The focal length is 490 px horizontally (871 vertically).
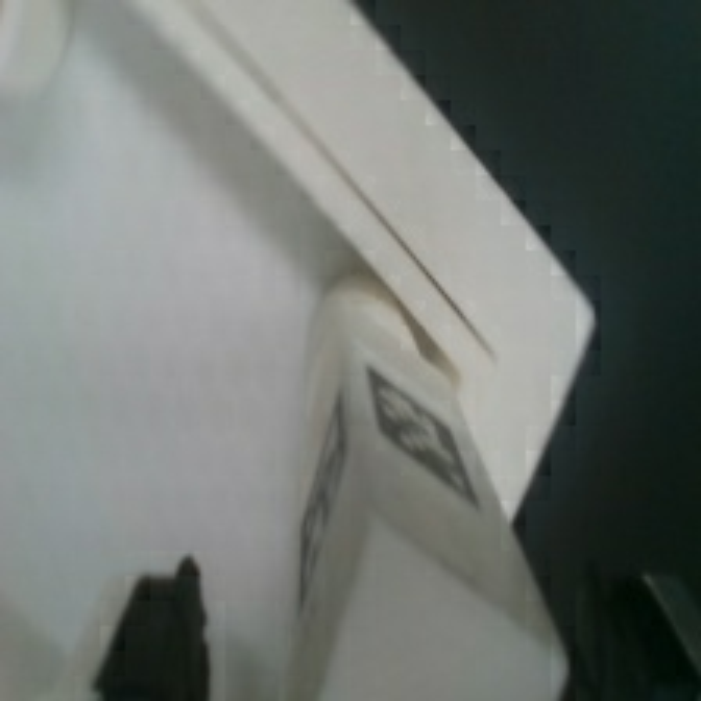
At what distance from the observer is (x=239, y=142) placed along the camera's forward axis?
0.146 metres

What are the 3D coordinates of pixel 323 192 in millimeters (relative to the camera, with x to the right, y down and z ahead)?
(-8, -22, 124)

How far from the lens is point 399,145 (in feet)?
0.406

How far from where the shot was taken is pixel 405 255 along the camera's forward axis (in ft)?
0.419

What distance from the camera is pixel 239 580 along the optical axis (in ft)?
0.543

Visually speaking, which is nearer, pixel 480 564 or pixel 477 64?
pixel 480 564

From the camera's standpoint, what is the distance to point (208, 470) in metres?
0.159

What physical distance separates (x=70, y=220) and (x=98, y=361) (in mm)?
25

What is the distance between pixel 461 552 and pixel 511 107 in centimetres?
10.7

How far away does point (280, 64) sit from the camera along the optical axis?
0.391 ft

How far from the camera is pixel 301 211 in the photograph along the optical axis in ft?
0.491

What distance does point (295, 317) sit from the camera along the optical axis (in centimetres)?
15.4

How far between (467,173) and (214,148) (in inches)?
2.88

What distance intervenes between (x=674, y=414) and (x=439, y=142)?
110 mm

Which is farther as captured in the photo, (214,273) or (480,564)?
(214,273)

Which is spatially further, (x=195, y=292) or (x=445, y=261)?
(x=195, y=292)

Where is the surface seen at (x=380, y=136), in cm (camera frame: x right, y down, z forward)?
(0.6, -2.9, 12.3)

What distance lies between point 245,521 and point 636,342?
13.5 centimetres

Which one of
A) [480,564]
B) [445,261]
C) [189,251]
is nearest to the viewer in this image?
[480,564]

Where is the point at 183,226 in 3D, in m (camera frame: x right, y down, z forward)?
(-0.052, -0.020, 0.148)

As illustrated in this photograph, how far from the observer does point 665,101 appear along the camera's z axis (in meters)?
0.156

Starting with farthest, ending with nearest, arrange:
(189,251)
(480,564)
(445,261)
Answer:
(189,251) > (445,261) > (480,564)
